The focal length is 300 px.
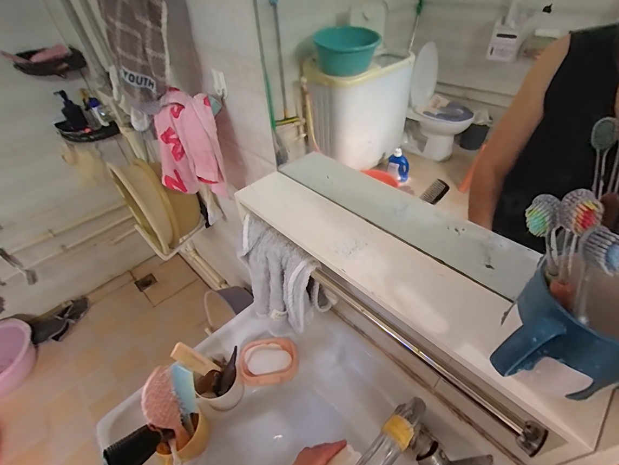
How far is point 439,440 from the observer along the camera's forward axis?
534 millimetres

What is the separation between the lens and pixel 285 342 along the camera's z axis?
0.696 meters

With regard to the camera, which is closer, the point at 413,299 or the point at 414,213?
the point at 413,299

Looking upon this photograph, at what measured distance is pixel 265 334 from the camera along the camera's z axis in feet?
2.394

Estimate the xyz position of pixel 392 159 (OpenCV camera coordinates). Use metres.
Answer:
(0.652, -0.575, 2.392)

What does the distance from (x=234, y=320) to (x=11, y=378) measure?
1.414m

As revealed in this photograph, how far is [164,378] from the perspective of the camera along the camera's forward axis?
496 millimetres

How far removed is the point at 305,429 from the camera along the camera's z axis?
2.048 ft

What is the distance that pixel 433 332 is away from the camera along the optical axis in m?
0.310

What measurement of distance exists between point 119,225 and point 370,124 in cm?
177.6

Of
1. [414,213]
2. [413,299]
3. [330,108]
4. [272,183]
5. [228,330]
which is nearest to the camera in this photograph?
[413,299]

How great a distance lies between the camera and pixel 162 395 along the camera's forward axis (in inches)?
19.43

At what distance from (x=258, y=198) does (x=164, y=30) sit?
12.47 inches

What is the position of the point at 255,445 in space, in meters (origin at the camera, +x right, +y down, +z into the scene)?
(-0.108, 0.429, 0.609)

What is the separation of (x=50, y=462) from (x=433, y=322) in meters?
1.595

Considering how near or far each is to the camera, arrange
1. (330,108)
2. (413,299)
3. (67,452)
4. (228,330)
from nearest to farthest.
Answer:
(413,299), (228,330), (67,452), (330,108)

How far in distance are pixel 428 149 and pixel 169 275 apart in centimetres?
234.0

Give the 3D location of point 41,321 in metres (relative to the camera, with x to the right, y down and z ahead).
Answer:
(-1.427, 0.475, 1.614)

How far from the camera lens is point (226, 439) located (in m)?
0.604

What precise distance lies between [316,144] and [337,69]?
0.524 meters

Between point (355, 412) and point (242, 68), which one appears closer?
point (242, 68)

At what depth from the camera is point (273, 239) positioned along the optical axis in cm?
50.4
